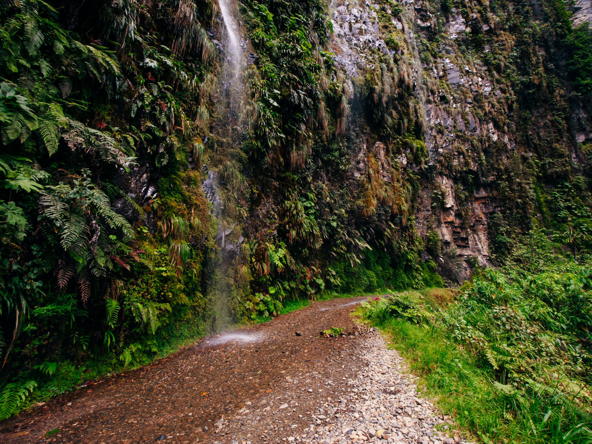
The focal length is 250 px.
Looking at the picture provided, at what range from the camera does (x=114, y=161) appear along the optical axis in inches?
190

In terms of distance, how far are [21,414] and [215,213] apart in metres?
5.03

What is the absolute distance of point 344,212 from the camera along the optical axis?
41.1ft

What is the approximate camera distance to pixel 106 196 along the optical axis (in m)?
4.52

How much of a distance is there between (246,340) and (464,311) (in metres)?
4.98

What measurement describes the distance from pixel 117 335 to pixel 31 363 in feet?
3.48

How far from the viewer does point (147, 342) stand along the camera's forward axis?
4893mm

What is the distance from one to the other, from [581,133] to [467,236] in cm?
2067

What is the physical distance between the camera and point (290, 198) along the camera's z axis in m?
9.78

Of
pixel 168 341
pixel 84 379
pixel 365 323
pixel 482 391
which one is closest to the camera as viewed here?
pixel 482 391

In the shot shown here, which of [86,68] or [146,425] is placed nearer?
[146,425]

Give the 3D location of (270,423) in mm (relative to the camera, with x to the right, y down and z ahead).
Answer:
(-277, 2231, 2821)

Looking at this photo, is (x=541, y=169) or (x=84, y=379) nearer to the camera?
(x=84, y=379)

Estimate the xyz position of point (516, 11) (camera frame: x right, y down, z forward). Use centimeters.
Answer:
(2446, -2337, 2767)

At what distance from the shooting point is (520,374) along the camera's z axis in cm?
330

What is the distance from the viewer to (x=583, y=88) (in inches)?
1043

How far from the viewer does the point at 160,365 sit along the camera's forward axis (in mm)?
4699

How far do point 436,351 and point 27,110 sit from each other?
283 inches

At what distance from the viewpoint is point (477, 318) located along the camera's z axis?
16.3 ft

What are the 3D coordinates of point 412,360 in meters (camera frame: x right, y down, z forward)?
(1.91, 2.27, 4.13)

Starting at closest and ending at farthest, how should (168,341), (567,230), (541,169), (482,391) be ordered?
(482,391) → (168,341) → (567,230) → (541,169)

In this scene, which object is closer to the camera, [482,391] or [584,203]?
[482,391]

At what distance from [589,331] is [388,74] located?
16513 millimetres
